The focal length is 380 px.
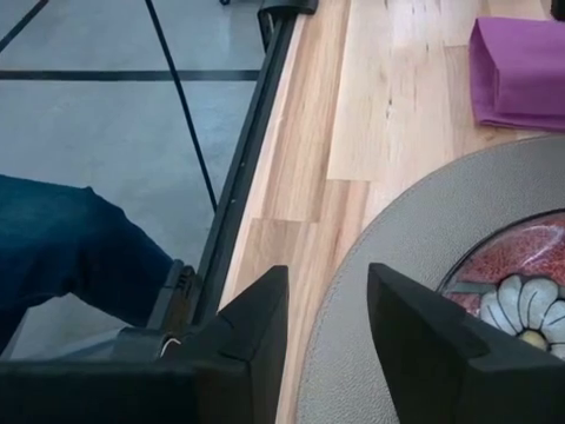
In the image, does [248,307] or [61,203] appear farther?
[61,203]

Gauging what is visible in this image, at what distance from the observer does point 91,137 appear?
1.509 meters

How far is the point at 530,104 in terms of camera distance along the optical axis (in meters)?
0.266

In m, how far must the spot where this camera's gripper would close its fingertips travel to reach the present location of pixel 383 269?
0.017

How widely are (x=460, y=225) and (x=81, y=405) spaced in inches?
9.40

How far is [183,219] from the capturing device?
1.228m

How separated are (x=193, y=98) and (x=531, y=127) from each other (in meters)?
1.419

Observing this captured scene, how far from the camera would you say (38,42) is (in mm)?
1965

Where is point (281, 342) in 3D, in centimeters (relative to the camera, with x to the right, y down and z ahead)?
(0.0, 3.0, 8.7)

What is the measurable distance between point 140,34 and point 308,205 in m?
1.951

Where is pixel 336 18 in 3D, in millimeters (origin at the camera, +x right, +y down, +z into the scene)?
(53, -193, 379)

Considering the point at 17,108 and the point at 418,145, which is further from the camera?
the point at 17,108

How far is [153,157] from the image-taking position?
1401 millimetres

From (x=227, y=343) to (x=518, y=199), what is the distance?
0.240 meters

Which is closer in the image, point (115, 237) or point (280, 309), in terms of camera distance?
point (280, 309)

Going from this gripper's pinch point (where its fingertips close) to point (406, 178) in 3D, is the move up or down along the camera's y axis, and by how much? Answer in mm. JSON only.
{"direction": "up", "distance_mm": 42}

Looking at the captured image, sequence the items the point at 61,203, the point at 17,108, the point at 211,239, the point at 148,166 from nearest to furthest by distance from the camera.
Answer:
1. the point at 211,239
2. the point at 61,203
3. the point at 148,166
4. the point at 17,108

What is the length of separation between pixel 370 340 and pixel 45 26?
2.504 m

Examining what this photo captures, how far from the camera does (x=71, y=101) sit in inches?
65.13

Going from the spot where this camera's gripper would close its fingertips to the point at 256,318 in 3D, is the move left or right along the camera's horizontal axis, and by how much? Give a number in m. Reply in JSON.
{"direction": "left", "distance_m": 0.017}

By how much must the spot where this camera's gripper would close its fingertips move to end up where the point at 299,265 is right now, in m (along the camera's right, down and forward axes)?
(-0.002, 0.014, 0.127)

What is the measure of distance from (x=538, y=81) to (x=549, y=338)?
182 mm

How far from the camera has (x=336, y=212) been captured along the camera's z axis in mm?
253

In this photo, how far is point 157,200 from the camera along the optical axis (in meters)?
1.287

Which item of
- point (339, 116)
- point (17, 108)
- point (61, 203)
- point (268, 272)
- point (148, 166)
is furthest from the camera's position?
point (17, 108)

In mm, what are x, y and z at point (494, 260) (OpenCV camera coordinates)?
(112, 26, 197)

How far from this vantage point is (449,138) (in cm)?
27.5
